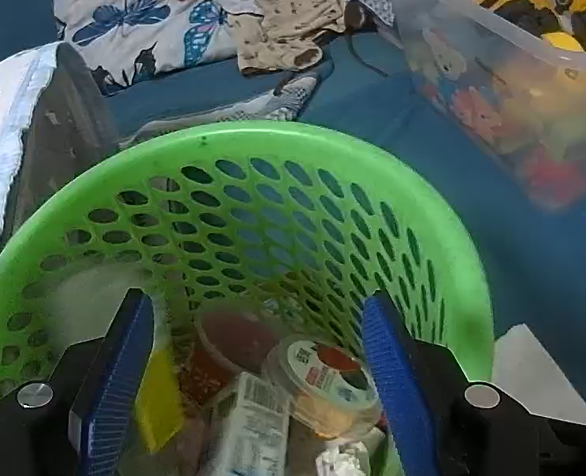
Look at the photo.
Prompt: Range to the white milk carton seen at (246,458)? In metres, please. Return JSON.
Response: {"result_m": 0.274}

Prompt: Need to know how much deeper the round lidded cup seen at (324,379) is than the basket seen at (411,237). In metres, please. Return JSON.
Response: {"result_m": 0.078}

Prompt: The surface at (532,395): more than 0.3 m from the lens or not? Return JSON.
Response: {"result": true}

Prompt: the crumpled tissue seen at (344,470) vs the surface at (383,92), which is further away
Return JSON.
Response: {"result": "surface at (383,92)"}

